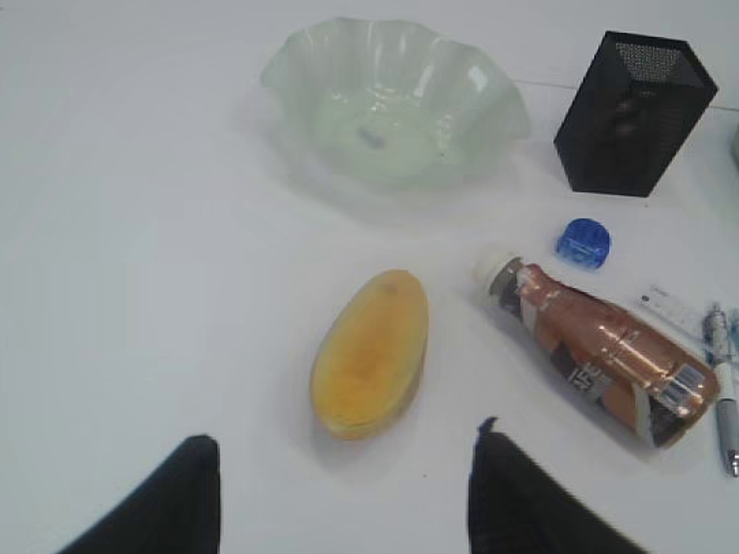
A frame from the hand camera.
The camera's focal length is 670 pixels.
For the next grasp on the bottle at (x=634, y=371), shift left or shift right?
right
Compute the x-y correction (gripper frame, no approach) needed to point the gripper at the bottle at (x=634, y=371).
0.175 m to the right and 0.108 m down
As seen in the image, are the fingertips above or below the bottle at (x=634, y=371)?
below
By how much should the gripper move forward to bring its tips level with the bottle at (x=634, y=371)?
0.260 m
